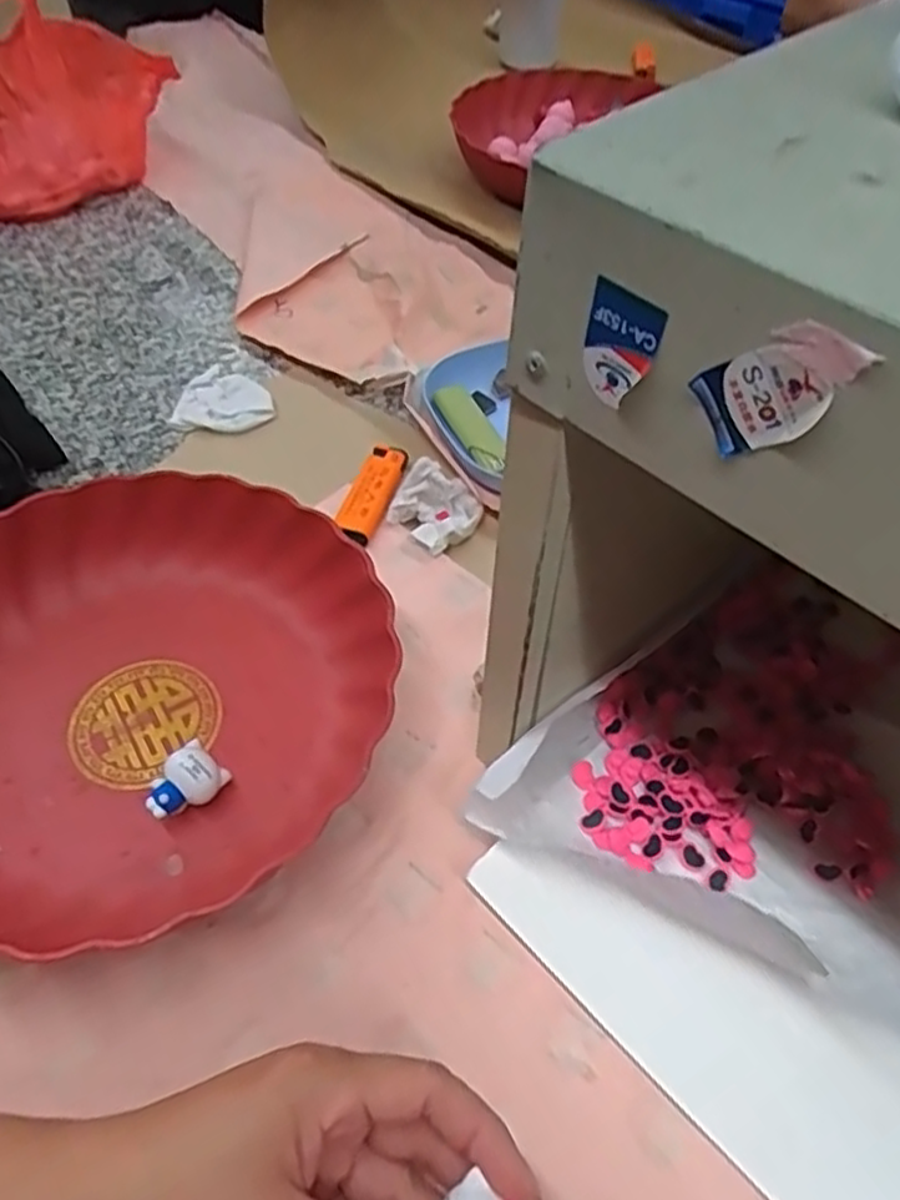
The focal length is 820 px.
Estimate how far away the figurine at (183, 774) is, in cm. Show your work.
Edges: (211, 756), (152, 816)
Actual size ≈ 3.7 cm
Apparent size = √((211 − 152)² + (816 − 756)²) = 84 px
Depth = focal length × actual size / apparent size = 820 × 3.7 / 84 = 36.1 cm
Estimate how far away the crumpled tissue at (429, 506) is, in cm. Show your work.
Edges: (401, 481), (471, 536)
Actual size ≈ 5.2 cm
Apparent size = √((471 − 401)² + (536 − 481)²) = 89 px
Depth = focal length × actual size / apparent size = 820 × 5.2 / 89 = 47.9 cm
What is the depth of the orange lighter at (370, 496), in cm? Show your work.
Edges: (396, 448), (349, 538)
Actual size ≈ 6.2 cm
Apparent size = √((396 − 349)² + (538 − 448)²) = 102 px
Depth = focal length × actual size / apparent size = 820 × 6.2 / 102 = 49.8 cm
